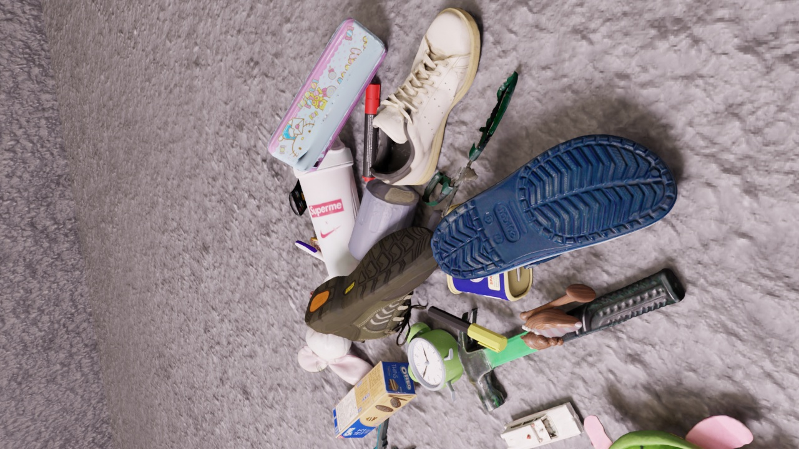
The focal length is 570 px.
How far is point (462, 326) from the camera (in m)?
0.735
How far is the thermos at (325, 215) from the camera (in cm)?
90.3
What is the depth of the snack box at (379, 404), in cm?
94.8
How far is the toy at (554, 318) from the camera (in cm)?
62.9
